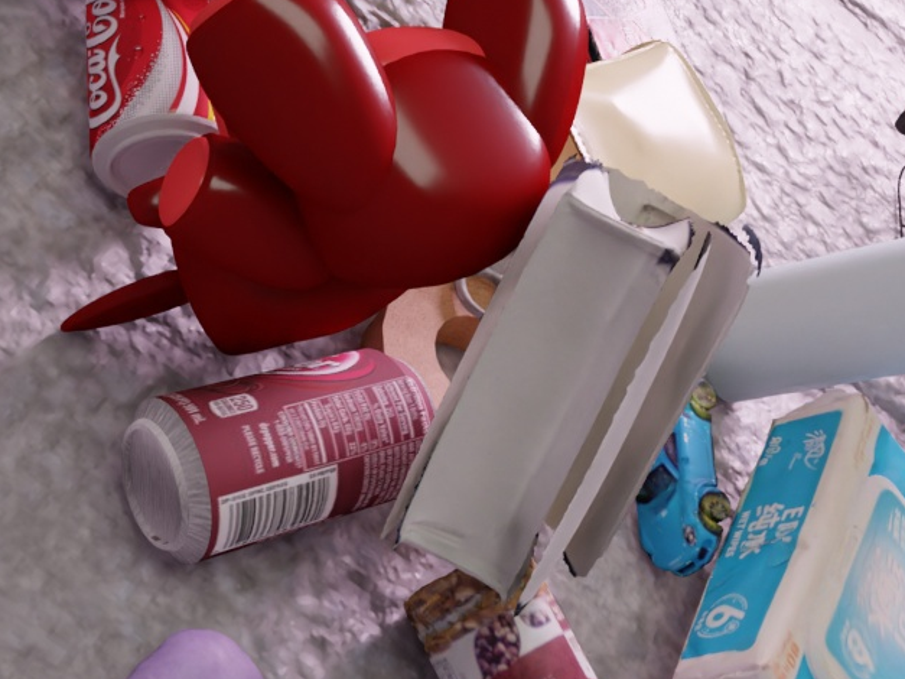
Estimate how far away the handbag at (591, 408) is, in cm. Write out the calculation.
Edge pixels: (670, 200), (471, 578)
Physical size ~ 16.2 cm
Size in the image = sqrt((670 - 471)**2 + (578 - 200)**2) = 427 px
Focal length ~ 1320 px
Distance from the camera = focal length * physical size / size in the image = 1320 * 16.2 / 427 = 50.1 cm
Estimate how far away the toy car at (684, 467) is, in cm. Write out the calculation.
Edge pixels: (718, 399), (642, 545)
Physical size ~ 7.7 cm
Size in the image = sqrt((718 - 642)**2 + (545 - 399)**2) = 165 px
Distance from the camera = focal length * physical size / size in the image = 1320 * 7.7 / 165 = 61.6 cm
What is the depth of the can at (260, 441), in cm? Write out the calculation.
Edge pixels: (125, 493), (433, 405)
Physical size ~ 12.5 cm
Size in the image = sqrt((433 - 125)**2 + (493 - 405)**2) = 320 px
Distance from the camera = focal length * physical size / size in the image = 1320 * 12.5 / 320 = 51.6 cm
